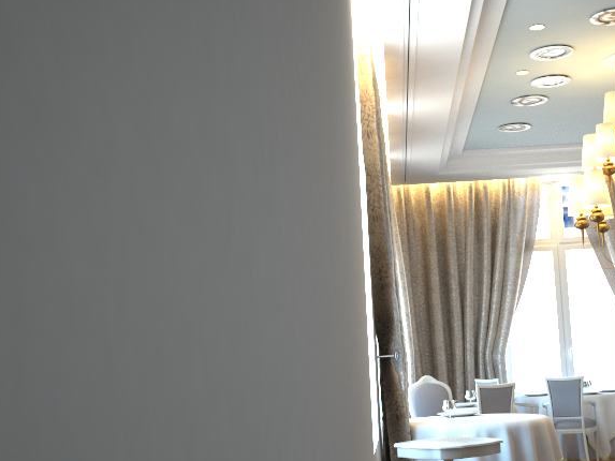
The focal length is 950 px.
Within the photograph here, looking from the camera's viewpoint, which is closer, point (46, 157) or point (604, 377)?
point (46, 157)

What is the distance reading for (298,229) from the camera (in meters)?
2.16

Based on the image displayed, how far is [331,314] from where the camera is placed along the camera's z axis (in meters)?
3.04

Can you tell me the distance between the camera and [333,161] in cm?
361

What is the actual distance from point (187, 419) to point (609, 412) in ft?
40.0

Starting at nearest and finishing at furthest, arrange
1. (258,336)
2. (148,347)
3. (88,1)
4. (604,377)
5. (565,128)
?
(88,1) → (148,347) → (258,336) → (565,128) → (604,377)

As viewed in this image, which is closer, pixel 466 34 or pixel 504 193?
pixel 466 34

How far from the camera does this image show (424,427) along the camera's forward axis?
815 centimetres

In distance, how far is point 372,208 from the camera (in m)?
8.06

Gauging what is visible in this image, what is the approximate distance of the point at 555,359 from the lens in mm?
20546

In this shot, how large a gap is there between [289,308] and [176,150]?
947 millimetres

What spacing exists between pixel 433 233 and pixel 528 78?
4.54m

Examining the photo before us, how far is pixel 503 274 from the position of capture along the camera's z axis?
14.3 meters

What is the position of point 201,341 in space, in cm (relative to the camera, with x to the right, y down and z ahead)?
(-11, 12, 103)

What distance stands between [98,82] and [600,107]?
11372mm

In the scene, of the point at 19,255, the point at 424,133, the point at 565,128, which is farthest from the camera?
the point at 565,128

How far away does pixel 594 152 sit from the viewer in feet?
31.1

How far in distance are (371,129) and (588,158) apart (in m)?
2.76

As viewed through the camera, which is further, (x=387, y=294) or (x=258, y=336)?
(x=387, y=294)

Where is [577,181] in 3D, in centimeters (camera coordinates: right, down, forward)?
(271, -49, 944)

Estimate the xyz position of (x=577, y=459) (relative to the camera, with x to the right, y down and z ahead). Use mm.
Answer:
(3516, 2980, 12164)

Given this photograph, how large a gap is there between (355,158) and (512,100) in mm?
5390

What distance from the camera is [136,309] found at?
0.79 metres
